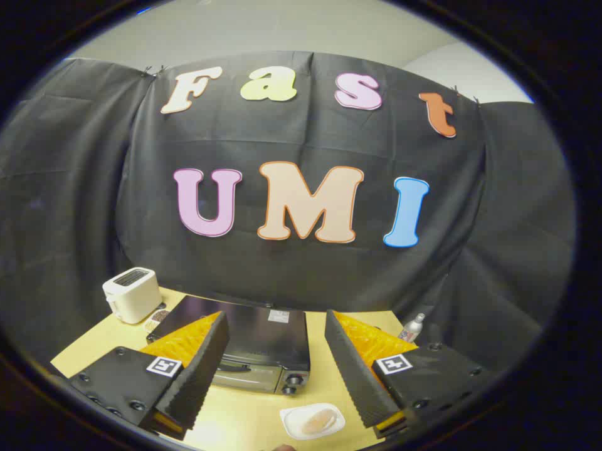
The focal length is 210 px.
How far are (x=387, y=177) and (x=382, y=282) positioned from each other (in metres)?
0.46

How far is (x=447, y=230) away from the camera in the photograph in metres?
0.70

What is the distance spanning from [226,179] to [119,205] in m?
0.61

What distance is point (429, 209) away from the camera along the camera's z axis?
0.69m

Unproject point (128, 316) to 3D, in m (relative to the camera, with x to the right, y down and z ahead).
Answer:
(-0.561, 0.343, 0.426)

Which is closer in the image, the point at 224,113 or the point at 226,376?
the point at 226,376

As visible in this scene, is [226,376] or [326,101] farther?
[326,101]

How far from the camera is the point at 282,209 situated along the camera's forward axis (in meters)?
0.69

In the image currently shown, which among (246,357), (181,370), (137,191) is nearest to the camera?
(181,370)

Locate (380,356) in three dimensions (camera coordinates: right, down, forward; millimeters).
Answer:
(40, 71, 74)

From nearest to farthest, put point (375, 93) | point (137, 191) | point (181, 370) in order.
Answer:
point (181, 370) < point (375, 93) < point (137, 191)

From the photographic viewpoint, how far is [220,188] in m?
0.69

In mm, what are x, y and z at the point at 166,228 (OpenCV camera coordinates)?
(-555, 11, 722)

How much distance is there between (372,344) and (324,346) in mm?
599

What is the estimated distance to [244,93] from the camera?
616 mm

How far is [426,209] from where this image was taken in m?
0.69

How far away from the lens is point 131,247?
73.6 centimetres

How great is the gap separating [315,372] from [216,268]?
1.879 ft

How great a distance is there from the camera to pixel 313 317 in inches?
28.75

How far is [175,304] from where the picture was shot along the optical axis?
667mm

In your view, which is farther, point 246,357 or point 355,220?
point 355,220

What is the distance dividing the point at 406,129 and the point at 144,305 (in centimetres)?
121.3

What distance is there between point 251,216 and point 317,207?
23.3cm
